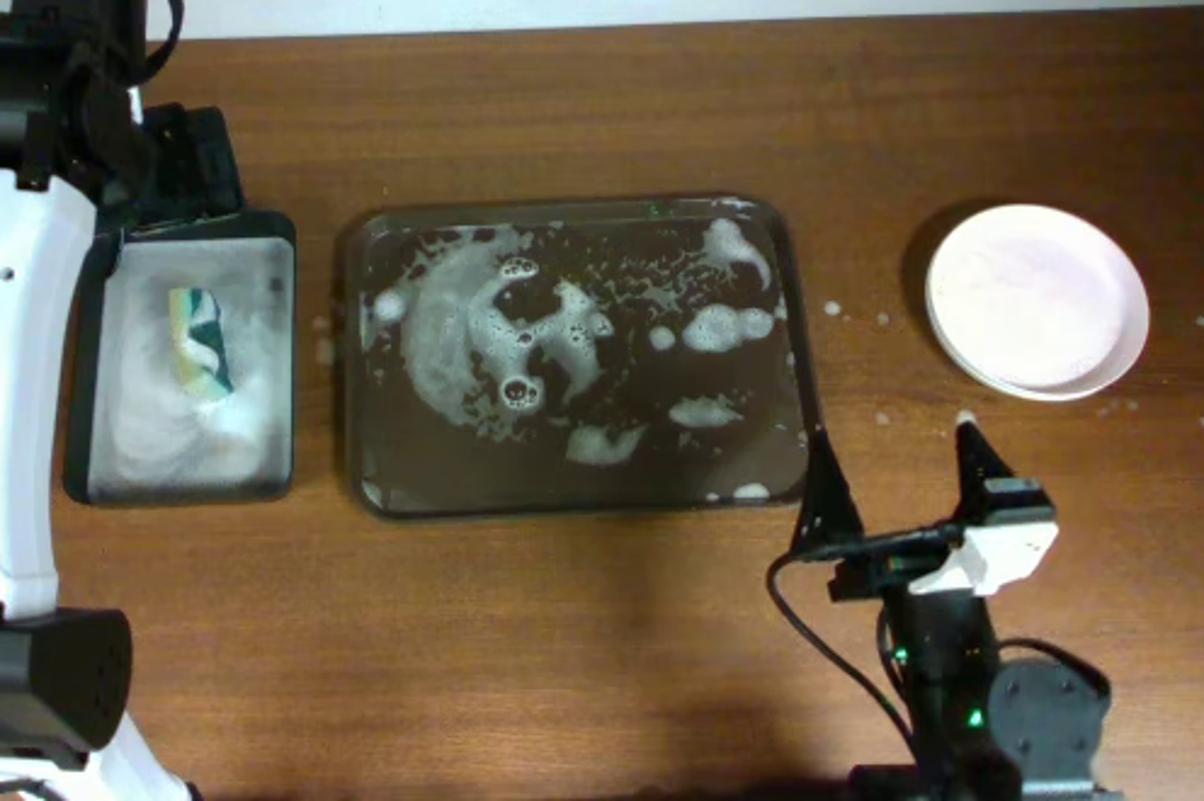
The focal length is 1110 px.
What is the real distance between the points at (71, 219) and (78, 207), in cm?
0.9
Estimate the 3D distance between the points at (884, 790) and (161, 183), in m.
0.575
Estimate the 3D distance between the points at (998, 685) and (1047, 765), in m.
0.041
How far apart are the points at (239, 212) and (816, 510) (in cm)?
40.0
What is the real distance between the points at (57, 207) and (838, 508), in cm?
45.5
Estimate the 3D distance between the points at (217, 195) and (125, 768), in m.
0.325
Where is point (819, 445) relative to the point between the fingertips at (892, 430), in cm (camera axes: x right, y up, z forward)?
-5.1, -0.8, -1.4
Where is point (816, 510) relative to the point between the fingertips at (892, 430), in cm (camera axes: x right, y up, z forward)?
-5.1, -4.9, -1.2
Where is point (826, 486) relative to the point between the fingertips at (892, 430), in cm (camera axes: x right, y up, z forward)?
-5.4, -3.1, -3.8
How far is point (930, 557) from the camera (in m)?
0.638
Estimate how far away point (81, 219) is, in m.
0.474
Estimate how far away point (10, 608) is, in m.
0.425
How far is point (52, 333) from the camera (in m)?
0.468
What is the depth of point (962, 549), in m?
0.693
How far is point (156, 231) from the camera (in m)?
0.649
